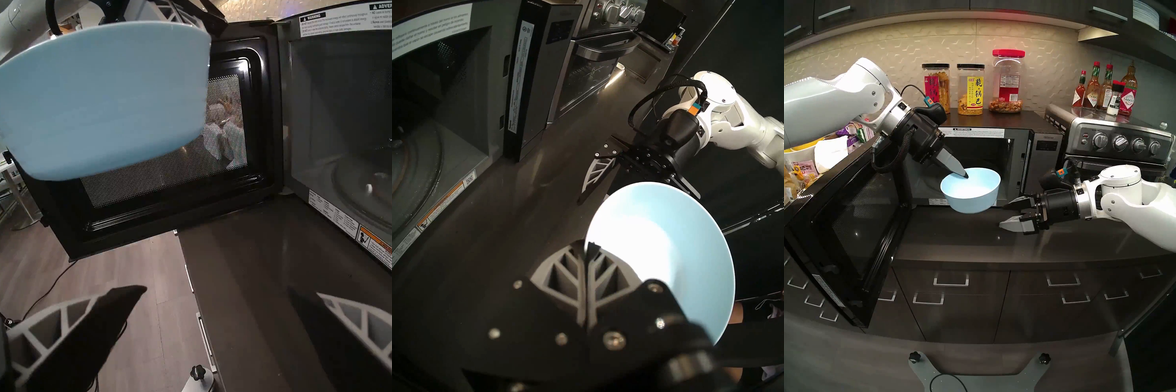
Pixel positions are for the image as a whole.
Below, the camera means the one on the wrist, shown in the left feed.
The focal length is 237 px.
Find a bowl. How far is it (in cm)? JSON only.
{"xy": [93, 102], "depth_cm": 7.3}
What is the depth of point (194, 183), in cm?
41.6
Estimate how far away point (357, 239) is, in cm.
32.0
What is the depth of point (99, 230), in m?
0.394
